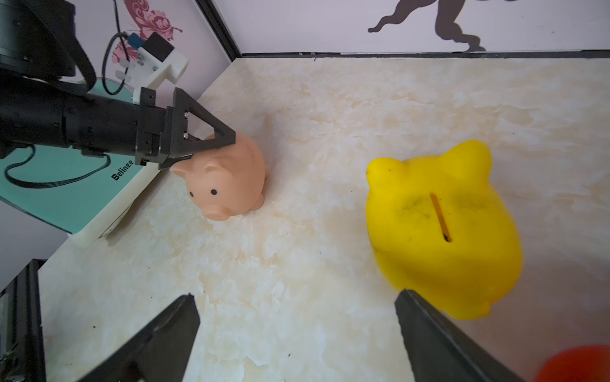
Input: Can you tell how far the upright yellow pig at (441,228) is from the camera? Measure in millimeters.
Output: 136
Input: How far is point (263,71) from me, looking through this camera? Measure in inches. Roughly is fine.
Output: 22
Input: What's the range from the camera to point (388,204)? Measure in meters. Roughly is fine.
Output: 0.16
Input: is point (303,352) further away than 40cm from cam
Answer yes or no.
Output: No
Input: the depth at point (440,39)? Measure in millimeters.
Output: 371
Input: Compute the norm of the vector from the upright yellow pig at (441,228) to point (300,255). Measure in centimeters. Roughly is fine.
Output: 17
